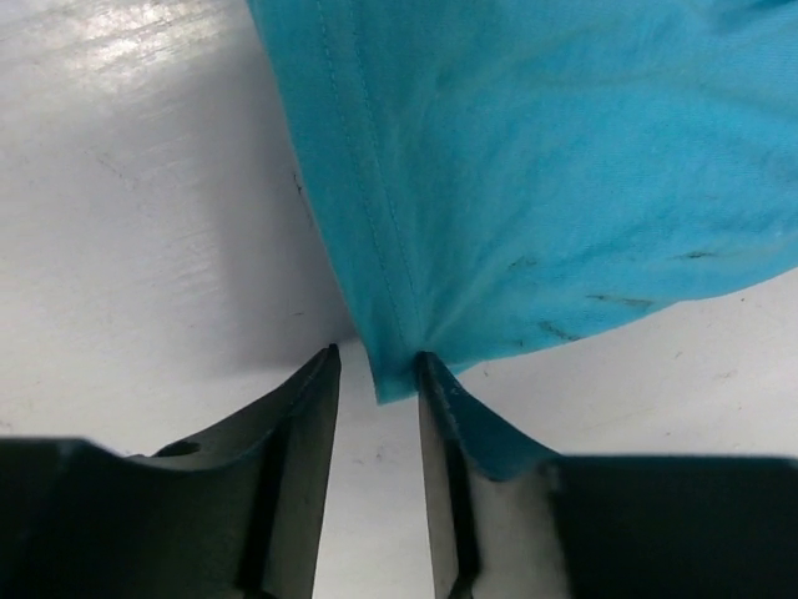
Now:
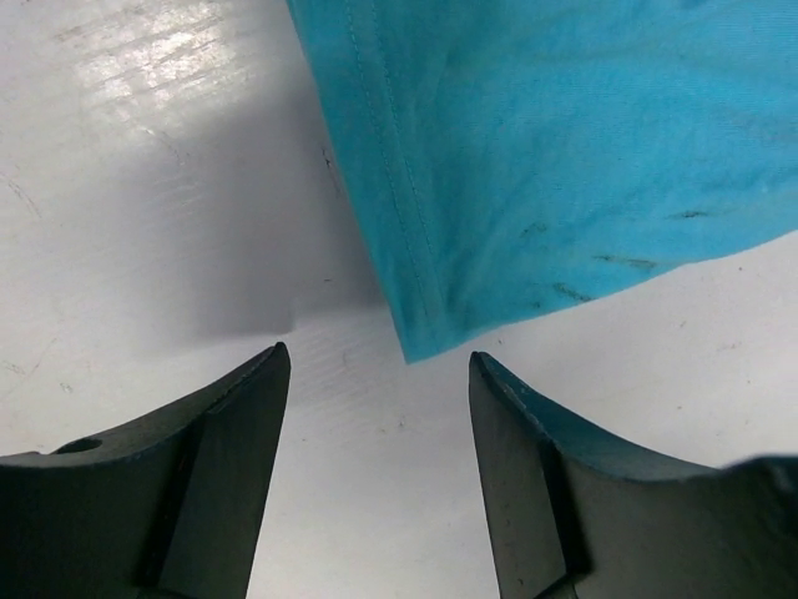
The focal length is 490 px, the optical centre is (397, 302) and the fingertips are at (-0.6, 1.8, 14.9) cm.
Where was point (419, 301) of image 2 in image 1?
[399, 345]
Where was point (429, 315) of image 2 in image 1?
[409, 355]
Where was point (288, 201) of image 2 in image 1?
[253, 231]
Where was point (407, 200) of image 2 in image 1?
[387, 236]
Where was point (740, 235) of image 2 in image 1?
[745, 274]
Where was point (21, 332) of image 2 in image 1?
out of view
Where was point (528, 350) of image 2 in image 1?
[511, 382]
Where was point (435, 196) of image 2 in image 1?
[419, 231]
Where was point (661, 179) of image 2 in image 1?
[667, 216]
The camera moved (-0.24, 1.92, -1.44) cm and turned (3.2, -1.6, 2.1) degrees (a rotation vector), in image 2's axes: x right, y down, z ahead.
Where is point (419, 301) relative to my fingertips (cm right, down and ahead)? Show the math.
Match in image 1: (399, 345)
Lens distortion: small
Without the rotation = (399, 345) rotated by (-3.2, 1.6, -2.1) degrees = (415, 372)
Disparity in y = 372 - 301 = 71 px
Pixels from centre = 372 - 302 = 70 px
Depth = (focal length · move down - pixels from centre · move ahead) / disparity = (490 · 1.92 - 70 · (-1.44)) / 71 = (940.8 - (-100.8)) / 71 = 1041.6 / 71 = 14.7 cm
Right of the camera = (x - centre x) · depth / focal length = (419 - 397) · 14.7 / 490 = 0.7 cm
Down from the camera = (y - centre y) · depth / focal length = (301 - 302) · 14.7 / 490 = 0.0 cm
Offset = (right, down, depth) - fingertips = (0.7, 0.0, 14.7) - (-0.6, 1.8, 14.9) = (1.3, -1.8, -0.2) cm
Is that point where the fingertips would close? maybe
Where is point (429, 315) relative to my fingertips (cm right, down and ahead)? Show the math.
Match in image 1: (409, 355)
Lens distortion: small
Without the rotation = (409, 355) rotated by (-3.2, 1.6, -2.1) degrees = (425, 382)
Disparity in y = 382 - 315 = 67 px
Pixels from centre = 382 - 302 = 80 px
Depth = (focal length · move down - pixels from centre · move ahead) / disparity = (490 · 1.92 - 80 · (-1.44)) / 67 = (940.8 - (-115.2)) / 67 = 1056 / 67 = 15.8 cm
Right of the camera = (x - centre x) · depth / focal length = (429 - 397) · 15.8 / 490 = 1.0 cm
Down from the camera = (y - centre y) · depth / focal length = (315 - 302) · 15.8 / 490 = 0.4 cm
Offset = (right, down, depth) - fingertips = (1.0, 0.4, 15.8) - (-0.6, 1.8, 14.9) = (1.6, -1.4, 0.9) cm
Is that point where the fingertips would close? no
